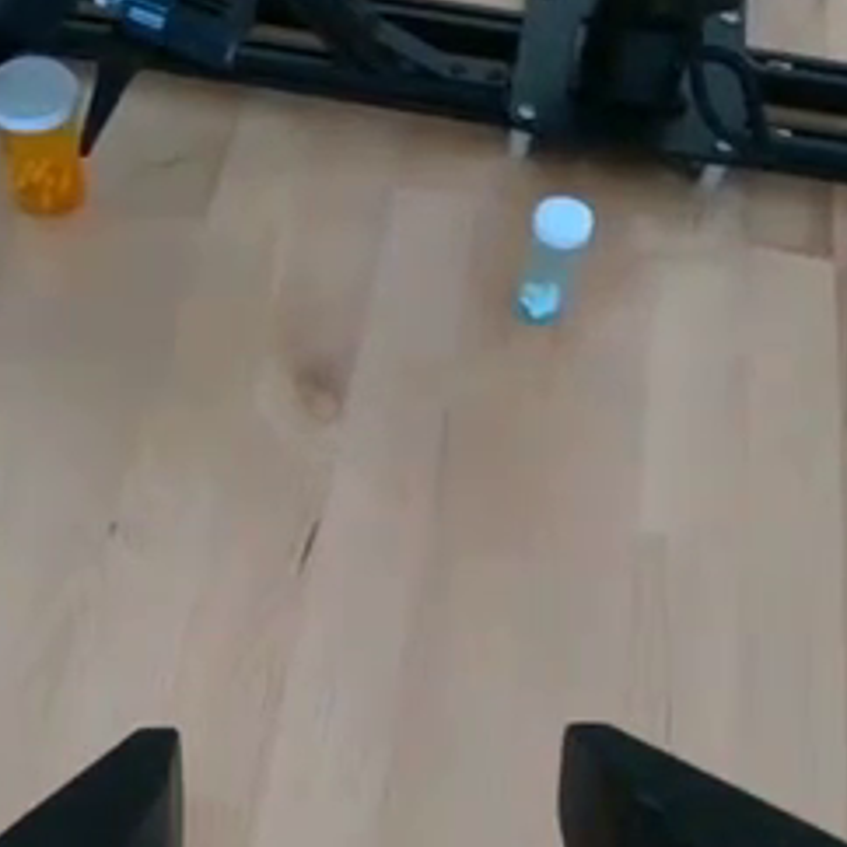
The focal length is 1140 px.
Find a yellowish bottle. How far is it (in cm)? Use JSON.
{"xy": [33, 85], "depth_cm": 55.2}
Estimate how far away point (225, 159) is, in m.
0.62
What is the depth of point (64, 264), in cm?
58.6
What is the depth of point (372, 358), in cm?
56.0
